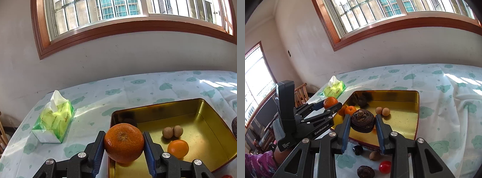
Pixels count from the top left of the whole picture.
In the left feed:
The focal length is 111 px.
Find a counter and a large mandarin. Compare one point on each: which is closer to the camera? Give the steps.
Counter: at (141, 89), depth ≈ 40.9 cm
Large mandarin: at (124, 143), depth ≈ 9.4 cm
Compare the depths: 9.4 < 40.9
Answer: large mandarin
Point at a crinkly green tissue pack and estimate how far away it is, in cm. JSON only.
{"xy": [54, 125], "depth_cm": 23.5}
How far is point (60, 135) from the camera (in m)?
0.244
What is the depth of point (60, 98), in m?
0.284
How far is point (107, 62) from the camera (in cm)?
61.5
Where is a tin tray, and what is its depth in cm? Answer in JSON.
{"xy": [218, 115], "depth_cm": 17.4}
